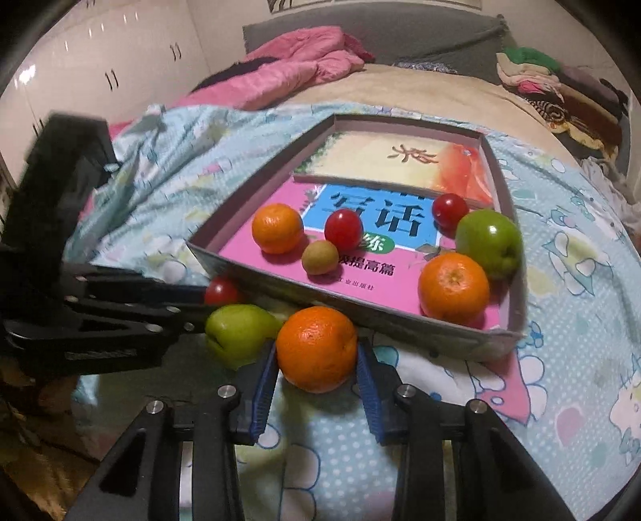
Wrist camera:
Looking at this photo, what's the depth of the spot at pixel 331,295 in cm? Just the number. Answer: 12.1
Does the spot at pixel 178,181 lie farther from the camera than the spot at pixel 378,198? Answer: yes
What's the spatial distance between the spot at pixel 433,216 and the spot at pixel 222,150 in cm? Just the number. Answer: 35.4
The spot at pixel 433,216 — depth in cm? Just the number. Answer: 17.2
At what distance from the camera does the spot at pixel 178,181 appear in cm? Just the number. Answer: 30.6
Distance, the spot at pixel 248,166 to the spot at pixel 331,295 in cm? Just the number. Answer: 24.4
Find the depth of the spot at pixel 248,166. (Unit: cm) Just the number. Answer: 28.3
